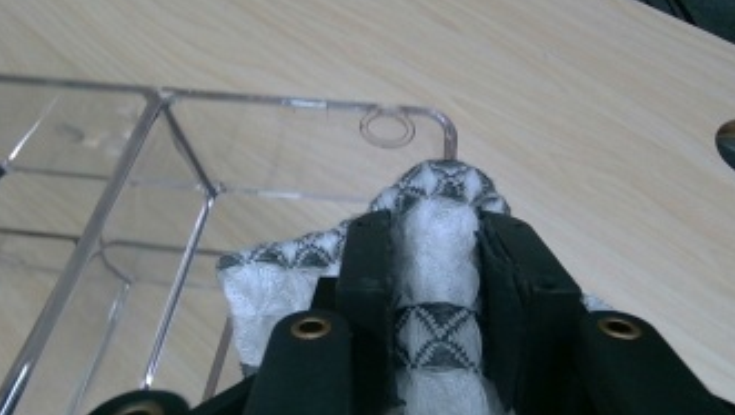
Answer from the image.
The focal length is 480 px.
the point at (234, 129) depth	31cm.
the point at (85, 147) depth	31cm.
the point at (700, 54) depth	33cm.
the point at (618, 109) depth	31cm.
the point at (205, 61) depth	34cm.
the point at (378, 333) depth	7cm.
